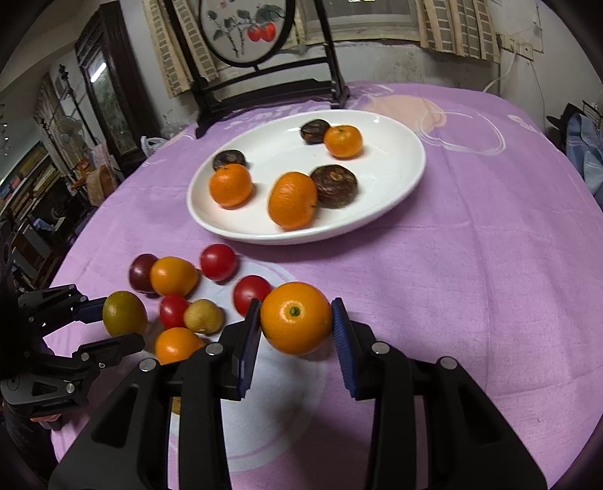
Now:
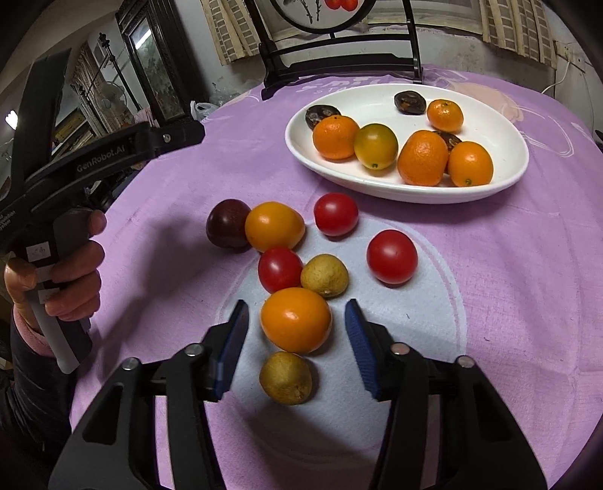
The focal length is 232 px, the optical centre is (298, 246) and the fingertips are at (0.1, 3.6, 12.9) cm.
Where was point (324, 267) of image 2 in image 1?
[195, 311]
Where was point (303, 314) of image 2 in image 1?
[180, 349]
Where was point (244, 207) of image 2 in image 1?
[153, 260]
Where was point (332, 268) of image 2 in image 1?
[201, 312]
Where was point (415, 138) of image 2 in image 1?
[278, 184]
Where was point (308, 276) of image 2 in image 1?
[186, 318]
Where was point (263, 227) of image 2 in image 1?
[161, 278]
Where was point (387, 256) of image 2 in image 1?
[246, 299]
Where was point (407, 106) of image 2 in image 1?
[309, 137]
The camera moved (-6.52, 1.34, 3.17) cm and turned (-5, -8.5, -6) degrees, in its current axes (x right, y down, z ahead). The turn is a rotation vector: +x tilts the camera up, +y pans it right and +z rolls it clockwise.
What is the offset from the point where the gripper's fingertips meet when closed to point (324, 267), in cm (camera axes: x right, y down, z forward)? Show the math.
Same point in image 1: (195, 311)
Lens distortion: too large to triangulate
Depth ≈ 12.5 cm
Right of the camera = (x − centre x) × depth ÷ focal length = (324 − 298) × 12.5 ÷ 232 = 1.4 cm
Down from the camera = (y − centre y) × depth ÷ focal length = (267 − 246) × 12.5 ÷ 232 = 1.1 cm
Offset = (right, down, depth) − fingertips = (1.4, 1.1, 12.5) − (0.1, 3.6, 12.9) = (1.3, -2.5, -0.4) cm
If I closed now, would that point be between the fingertips? no
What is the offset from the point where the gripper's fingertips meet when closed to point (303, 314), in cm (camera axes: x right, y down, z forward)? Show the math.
Same point in image 1: (180, 349)
Lens distortion: too large to triangulate
Depth ≈ 10.3 cm
Right of the camera = (x − centre x) × depth ÷ focal length = (303 − 298) × 10.3 ÷ 232 = 0.2 cm
Down from the camera = (y − centre y) × depth ÷ focal length = (314 − 246) × 10.3 ÷ 232 = 3.0 cm
Offset = (right, down, depth) − fingertips = (0.2, 3.0, 10.3) − (0.1, 3.6, 12.9) = (0.1, -0.6, -2.6) cm
If I closed now, would that point be between the fingertips? maybe
